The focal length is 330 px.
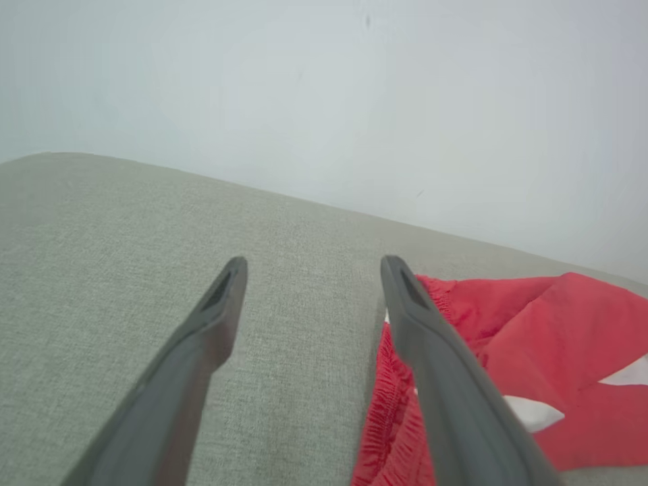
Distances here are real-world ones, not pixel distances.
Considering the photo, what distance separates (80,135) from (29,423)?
1.955 ft

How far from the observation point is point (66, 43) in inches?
19.93

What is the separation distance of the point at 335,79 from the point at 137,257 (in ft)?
1.435

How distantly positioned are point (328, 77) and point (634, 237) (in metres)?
0.734

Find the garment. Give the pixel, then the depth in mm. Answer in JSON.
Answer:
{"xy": [553, 338], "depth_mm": 219}

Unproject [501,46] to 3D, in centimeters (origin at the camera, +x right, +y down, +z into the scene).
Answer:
(28.1, -31.2, 52.5)

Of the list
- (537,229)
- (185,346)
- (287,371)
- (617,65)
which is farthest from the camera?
(537,229)

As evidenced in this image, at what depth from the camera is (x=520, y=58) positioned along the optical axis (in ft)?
1.754

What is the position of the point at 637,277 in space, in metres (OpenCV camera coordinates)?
(0.738, 0.082, 0.756)

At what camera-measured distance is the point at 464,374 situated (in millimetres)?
66

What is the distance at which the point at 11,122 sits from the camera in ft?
1.838

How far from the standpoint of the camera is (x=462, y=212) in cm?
66.9

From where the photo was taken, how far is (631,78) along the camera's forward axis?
0.548 m

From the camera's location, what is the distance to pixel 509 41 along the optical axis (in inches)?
20.55

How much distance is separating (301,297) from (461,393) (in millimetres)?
213

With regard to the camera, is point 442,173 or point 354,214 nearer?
point 354,214

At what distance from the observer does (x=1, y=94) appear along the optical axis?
0.537 metres

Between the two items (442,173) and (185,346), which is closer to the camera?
(185,346)
